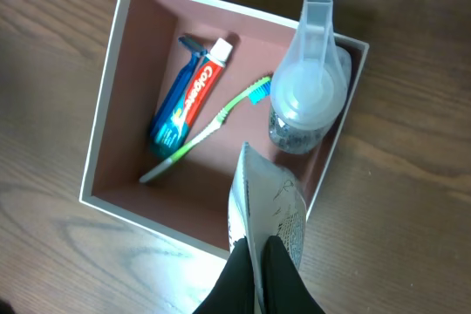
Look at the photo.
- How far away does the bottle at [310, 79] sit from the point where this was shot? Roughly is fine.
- 12 cm
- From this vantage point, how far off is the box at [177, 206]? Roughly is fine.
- 30 cm
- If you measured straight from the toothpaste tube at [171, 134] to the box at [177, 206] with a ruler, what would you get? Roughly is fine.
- 8 cm
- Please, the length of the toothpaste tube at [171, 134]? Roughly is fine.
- 14 cm
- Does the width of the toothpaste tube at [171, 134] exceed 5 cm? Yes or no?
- no
